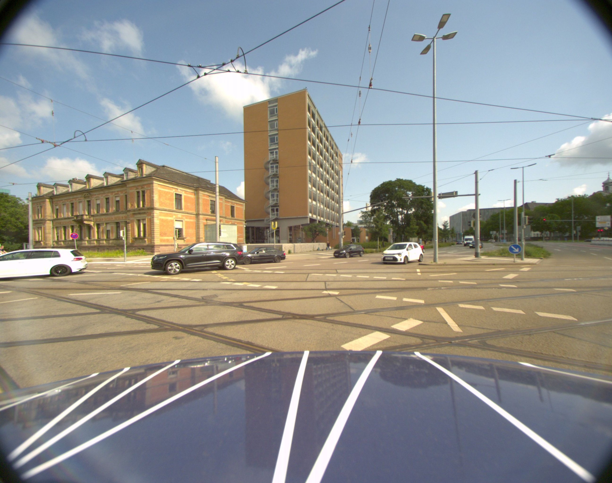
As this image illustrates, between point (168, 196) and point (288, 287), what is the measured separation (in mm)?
31805

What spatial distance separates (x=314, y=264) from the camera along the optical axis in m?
16.6

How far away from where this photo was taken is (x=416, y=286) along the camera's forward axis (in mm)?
7440

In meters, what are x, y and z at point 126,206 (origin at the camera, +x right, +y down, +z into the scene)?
(-26.50, -5.51, 31.51)

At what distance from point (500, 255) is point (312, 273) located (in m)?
18.3

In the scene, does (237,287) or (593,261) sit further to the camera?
(593,261)

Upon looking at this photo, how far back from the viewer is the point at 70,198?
38.5 meters

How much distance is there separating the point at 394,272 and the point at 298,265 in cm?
750

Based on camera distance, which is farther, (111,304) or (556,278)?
(556,278)

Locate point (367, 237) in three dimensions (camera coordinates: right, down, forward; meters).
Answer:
(16.66, -1.77, 59.09)

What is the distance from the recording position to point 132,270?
46.3ft

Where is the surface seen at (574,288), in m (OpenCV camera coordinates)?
(8.70, 1.46, 7.00)

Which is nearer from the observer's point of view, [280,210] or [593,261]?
[593,261]

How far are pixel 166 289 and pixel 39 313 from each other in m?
2.91

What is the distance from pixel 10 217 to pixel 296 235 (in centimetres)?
5976

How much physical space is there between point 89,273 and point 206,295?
10.9 meters

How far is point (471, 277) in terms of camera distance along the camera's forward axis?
9197mm

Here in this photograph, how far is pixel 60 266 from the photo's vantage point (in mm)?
10567

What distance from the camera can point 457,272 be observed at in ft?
34.7

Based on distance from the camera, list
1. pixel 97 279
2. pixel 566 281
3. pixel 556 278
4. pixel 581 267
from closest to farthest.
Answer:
1. pixel 566 281
2. pixel 556 278
3. pixel 97 279
4. pixel 581 267

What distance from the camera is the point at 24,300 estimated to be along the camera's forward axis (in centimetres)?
664

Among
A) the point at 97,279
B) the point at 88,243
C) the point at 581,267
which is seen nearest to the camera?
the point at 97,279

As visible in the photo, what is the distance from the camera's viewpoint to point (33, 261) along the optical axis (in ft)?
33.4
